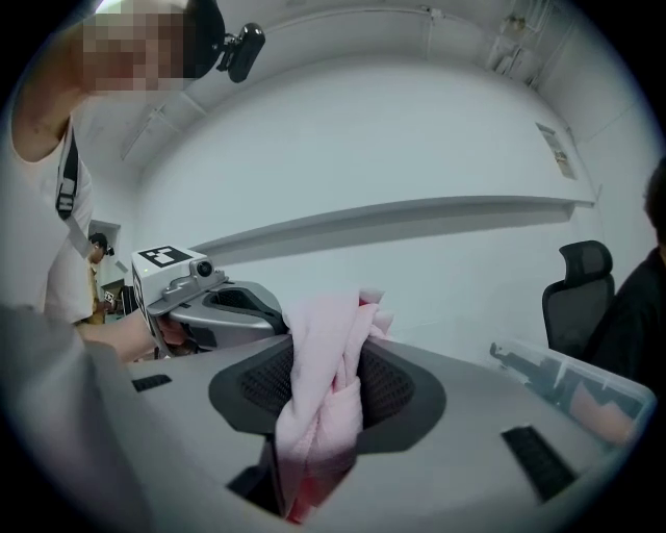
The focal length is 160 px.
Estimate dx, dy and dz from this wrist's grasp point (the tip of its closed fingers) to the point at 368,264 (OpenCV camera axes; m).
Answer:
(0.214, -0.039, 0.736)

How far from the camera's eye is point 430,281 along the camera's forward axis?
30.27 inches

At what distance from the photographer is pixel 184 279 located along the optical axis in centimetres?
13.5

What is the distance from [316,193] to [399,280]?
62.8cm

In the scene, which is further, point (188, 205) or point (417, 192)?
point (188, 205)

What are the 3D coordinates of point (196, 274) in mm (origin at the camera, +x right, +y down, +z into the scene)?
(-152, 14, 145)

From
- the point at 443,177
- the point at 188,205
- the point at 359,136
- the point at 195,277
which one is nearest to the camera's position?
the point at 195,277

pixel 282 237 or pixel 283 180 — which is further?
pixel 282 237

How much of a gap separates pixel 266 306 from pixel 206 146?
1732 millimetres

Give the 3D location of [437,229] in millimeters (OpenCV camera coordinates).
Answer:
(598, -184, 775)

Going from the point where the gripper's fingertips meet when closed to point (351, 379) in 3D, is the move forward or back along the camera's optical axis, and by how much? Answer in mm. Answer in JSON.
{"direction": "back", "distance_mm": 26}

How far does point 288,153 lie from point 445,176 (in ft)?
2.85

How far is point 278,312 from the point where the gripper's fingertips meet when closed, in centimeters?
4.2

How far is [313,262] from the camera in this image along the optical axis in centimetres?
90.7

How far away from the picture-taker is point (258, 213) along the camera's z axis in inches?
32.21

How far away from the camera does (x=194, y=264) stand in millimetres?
146

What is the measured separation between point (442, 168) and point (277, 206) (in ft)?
2.92

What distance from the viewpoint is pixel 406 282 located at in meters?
0.80

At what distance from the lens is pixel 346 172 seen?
2.392 ft

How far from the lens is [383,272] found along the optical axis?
0.82m

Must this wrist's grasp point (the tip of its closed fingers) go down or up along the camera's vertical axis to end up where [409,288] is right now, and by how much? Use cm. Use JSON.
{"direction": "down", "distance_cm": 9.1}

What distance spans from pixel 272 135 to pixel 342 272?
100.8cm

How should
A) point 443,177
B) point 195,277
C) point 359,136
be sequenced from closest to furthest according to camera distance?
1. point 195,277
2. point 443,177
3. point 359,136

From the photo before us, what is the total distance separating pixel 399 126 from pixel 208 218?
1334 millimetres

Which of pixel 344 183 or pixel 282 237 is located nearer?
pixel 344 183

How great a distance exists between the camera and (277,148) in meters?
0.83

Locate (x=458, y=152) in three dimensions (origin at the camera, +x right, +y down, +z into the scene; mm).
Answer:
(693, -598, 610)
